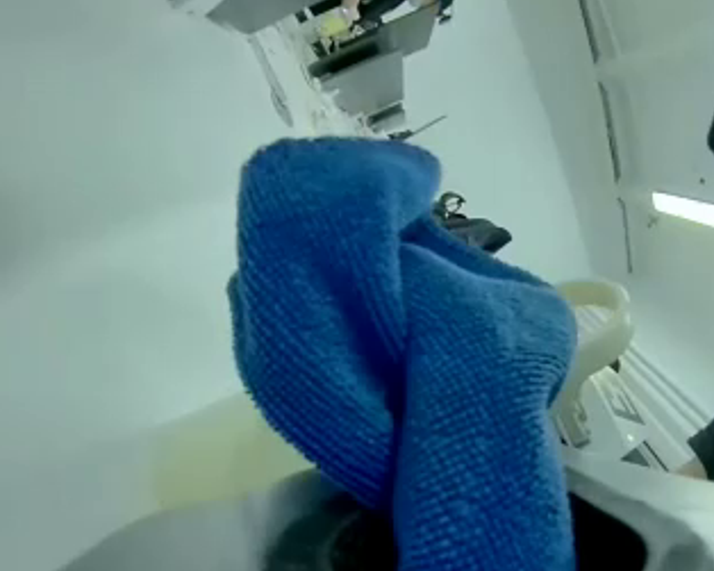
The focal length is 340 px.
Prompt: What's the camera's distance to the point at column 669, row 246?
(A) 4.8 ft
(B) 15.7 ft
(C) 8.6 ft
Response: C

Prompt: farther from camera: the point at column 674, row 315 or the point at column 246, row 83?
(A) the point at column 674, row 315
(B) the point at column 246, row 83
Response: A

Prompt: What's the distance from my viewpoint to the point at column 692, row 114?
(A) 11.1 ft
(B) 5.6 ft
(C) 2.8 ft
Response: B

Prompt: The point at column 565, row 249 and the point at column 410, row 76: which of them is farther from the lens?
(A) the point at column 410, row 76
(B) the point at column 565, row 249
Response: B

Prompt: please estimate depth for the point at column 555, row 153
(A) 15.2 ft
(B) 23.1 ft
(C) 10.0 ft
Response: C

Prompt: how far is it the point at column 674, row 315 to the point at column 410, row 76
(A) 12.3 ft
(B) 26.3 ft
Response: A

